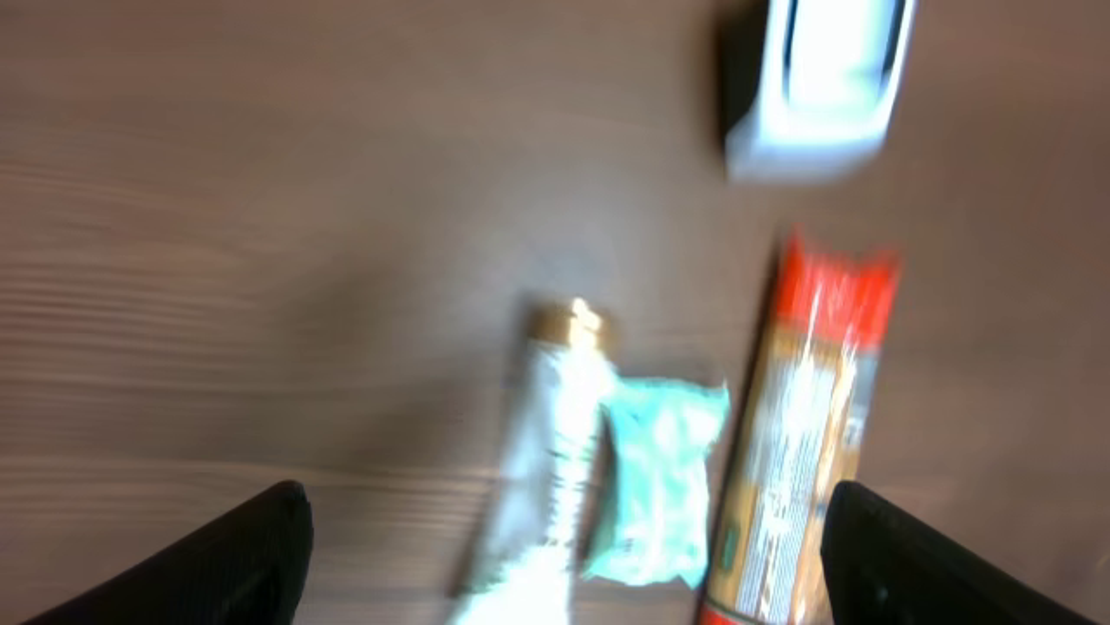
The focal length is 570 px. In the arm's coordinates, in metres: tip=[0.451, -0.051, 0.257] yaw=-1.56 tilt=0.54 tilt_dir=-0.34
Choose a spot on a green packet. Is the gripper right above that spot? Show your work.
Green packet: at (665, 414)
Where the gripper would land: (469, 387)
Gap right in the picture ≈ 0.119 m
Gap up in the picture ≈ -0.015 m
Picture right, in the arm's axes = (cos(yaw), sin(yaw)) = (cos(-1.56), sin(-1.56)) = (0.011, -1.000)
Picture up, in the arm's axes = (-sin(yaw), cos(yaw)) = (1.000, 0.011)
Move = gap right · picture right + gap up · picture up = 0.119 · (0.011, -1.000) + (-0.015) · (1.000, 0.011) = (-0.014, -0.119) m
Goal = tip + move = (0.451, -0.051) + (-0.014, -0.119) = (0.437, -0.170) m
Length of the move = √((-0.014)² + (-0.119)²) = 0.120 m
Lined up (within 0.02 m)? 0.120 ≥ 0.02, so no
